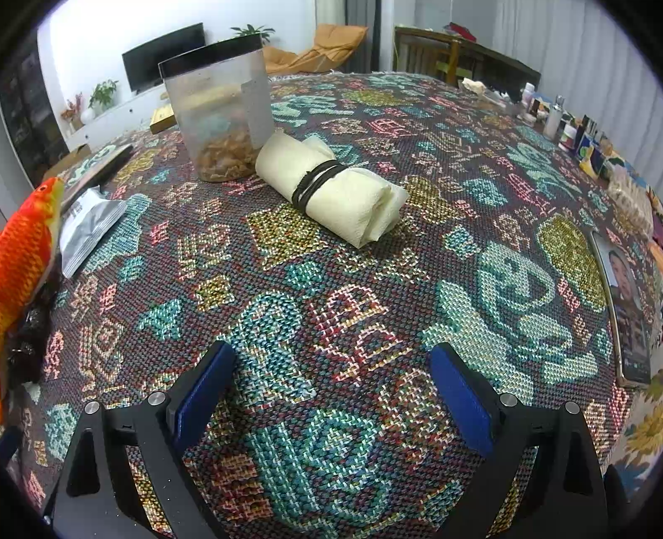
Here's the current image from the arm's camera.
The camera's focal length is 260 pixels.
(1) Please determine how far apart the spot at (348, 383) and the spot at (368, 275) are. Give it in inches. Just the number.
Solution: 2.3
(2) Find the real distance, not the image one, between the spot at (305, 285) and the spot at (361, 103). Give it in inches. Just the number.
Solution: 12.0
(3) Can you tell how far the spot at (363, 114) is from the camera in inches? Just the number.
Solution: 10.9
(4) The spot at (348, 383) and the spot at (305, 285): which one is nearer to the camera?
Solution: spot at (348, 383)
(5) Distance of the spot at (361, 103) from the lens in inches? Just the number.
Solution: 12.1
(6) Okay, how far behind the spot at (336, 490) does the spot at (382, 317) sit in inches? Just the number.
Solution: 1.9
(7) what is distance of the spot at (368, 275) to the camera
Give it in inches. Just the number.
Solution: 5.3
